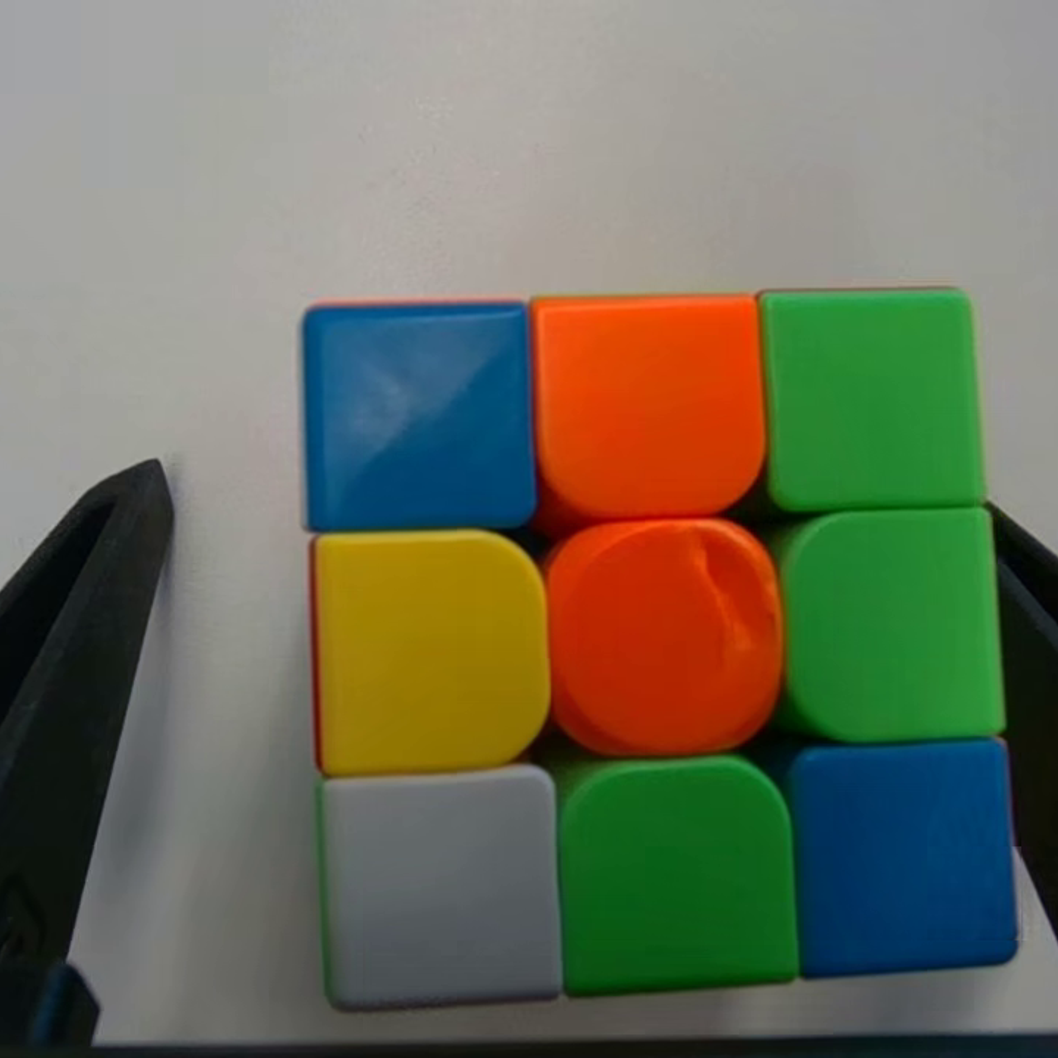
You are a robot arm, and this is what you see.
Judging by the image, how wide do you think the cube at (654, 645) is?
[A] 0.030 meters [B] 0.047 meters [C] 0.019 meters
C
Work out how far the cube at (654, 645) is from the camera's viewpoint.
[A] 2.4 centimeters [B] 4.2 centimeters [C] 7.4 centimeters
C
